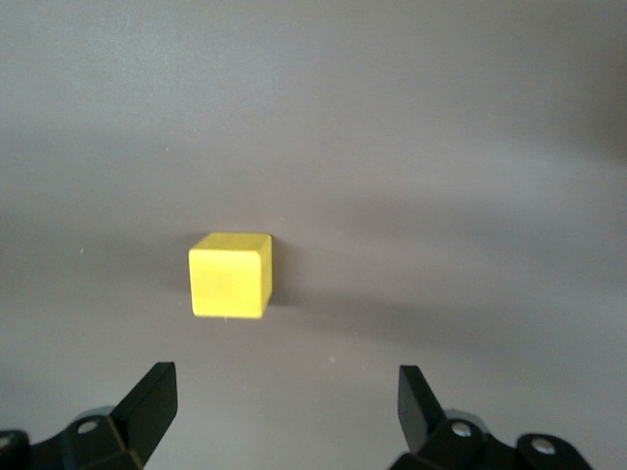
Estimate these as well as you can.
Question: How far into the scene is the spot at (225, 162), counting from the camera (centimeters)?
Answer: 29.0 cm

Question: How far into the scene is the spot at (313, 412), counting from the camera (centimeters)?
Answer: 34.8 cm

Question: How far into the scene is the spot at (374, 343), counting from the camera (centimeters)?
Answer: 32.6 cm

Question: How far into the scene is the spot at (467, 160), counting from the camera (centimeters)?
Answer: 28.3 cm

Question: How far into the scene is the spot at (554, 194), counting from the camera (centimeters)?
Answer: 28.7 cm

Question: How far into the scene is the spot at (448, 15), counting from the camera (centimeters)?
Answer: 25.8 cm

